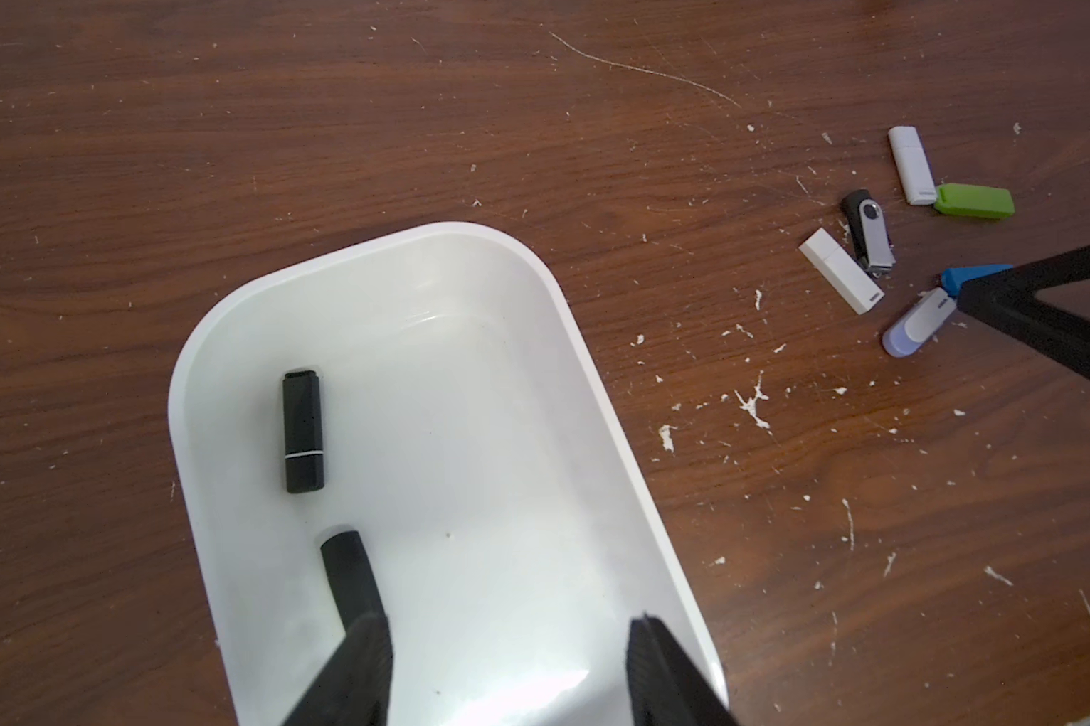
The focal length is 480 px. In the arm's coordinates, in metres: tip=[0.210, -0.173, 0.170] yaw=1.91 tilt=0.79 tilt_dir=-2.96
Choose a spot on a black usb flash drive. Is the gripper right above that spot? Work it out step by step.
Black usb flash drive: at (303, 430)
Spot straight below the gripper: (465, 550)
Offset right in the picture ~ -0.083 m
Offset up in the picture ~ 0.055 m
Picture right, in the arm's axes = (cos(yaw), sin(yaw)) = (cos(1.91), sin(1.91)) = (-0.333, 0.943)
Picture up, in the arm's axes = (-sin(yaw), cos(yaw)) = (-0.943, -0.333)
Move = offset right * picture right + offset up * picture up = -0.083 * (-0.333, 0.943) + 0.055 * (-0.943, -0.333) = (-0.024, -0.097) m
Goal = tip + move = (0.210, -0.173) + (-0.024, -0.097) = (0.186, -0.270) m
Distance to move = sqrt((-0.024)**2 + (-0.097)**2) = 0.100 m
Lined up (within 0.02 m)? 0.100 >= 0.02, so no
